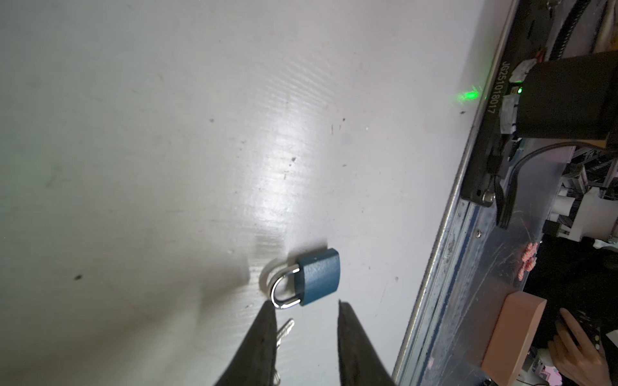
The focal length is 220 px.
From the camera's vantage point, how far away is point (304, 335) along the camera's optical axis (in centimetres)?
13.5

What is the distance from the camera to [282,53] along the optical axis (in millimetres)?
87

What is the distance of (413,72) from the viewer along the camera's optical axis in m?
0.134

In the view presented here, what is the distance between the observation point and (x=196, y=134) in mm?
78

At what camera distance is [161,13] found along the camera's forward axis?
2.57 inches

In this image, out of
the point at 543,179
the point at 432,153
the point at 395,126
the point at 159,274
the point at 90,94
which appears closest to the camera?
the point at 90,94

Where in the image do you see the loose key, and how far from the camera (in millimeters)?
[285,329], 124 millimeters

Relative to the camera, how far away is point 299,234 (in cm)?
11.5

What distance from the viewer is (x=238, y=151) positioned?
87 mm

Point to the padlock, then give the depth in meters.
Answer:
(317, 277), 0.116 meters

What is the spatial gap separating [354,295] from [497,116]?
0.197 meters

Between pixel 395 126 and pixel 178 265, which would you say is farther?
pixel 395 126

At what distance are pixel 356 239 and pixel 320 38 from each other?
0.106 meters

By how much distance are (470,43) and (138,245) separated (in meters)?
0.238

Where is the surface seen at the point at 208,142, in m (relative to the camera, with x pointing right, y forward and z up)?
(-0.037, 0.080, 0.018)

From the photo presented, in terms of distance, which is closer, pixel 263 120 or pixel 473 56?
pixel 263 120

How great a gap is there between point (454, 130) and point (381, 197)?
0.315 feet

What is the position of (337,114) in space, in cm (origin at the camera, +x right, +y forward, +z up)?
(1.5, 10.9, 3.7)

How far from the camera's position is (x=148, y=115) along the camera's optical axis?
0.069 m
